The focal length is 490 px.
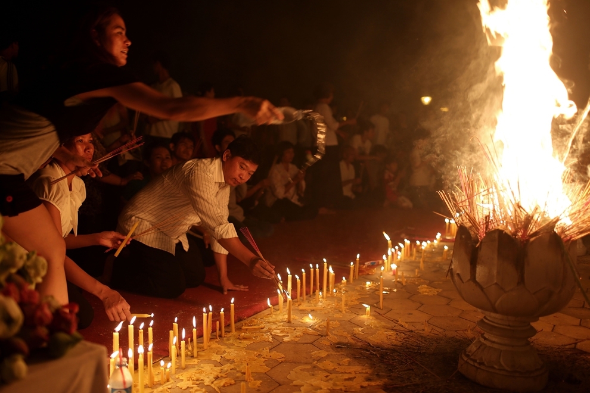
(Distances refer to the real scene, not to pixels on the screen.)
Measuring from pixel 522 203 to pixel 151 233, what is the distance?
292cm

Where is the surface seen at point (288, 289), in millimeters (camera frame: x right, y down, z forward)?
(-50, 751, 3961)

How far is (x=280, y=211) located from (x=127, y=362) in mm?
5267

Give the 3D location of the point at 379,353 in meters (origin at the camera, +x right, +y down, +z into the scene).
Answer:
(0.55, 1.02, 3.19)

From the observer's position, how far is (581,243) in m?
5.77

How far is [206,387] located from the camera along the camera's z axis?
2725 millimetres

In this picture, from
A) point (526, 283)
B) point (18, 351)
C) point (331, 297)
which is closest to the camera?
point (18, 351)

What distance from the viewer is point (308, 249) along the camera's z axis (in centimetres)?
623

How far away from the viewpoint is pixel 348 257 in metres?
5.91

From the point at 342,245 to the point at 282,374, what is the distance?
146 inches

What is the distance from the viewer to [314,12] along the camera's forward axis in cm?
1091

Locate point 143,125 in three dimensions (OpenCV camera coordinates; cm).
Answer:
(-207, -98, 674)

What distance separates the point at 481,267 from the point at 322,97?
19.9 feet

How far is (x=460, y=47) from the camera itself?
973 cm

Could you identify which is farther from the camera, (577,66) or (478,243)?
(577,66)

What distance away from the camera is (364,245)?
6578 mm

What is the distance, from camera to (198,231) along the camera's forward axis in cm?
588

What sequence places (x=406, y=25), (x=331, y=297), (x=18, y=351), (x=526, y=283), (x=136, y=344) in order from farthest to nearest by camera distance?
(x=406, y=25) > (x=331, y=297) > (x=136, y=344) > (x=526, y=283) > (x=18, y=351)

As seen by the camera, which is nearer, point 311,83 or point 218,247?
point 218,247

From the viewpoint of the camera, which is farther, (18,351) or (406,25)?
(406,25)

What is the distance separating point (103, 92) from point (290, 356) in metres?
1.95

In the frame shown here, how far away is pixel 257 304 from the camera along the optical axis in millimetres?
4055

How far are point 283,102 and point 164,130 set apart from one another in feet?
7.48
